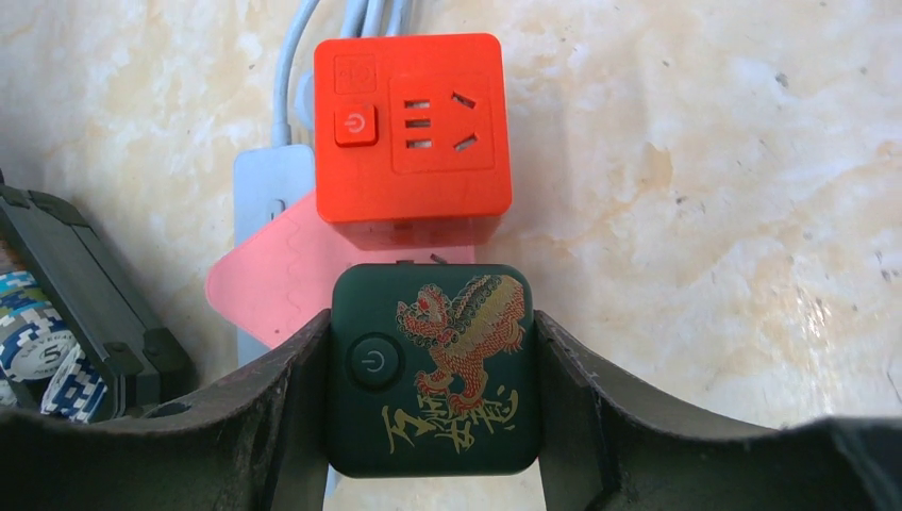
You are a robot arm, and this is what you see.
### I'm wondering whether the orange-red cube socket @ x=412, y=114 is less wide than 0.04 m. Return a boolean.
false

